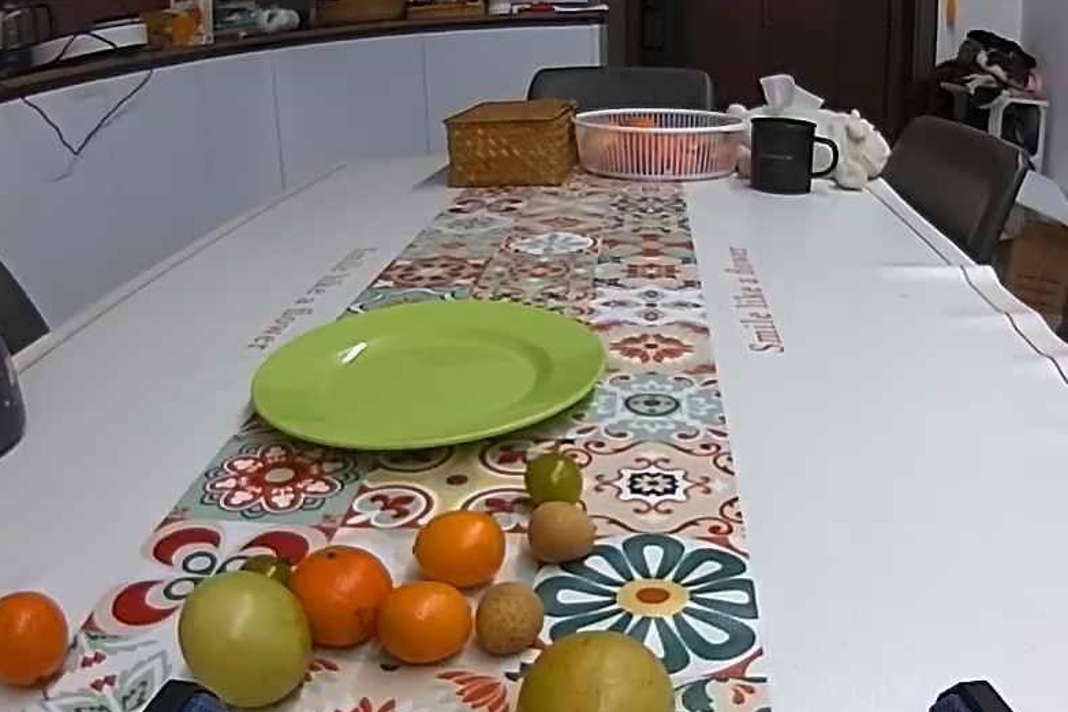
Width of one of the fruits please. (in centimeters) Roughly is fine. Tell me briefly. Around 4 cm across.
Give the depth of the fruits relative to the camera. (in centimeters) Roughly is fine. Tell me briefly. About 30 cm from the camera.
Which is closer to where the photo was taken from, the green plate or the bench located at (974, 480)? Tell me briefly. The bench, I think.
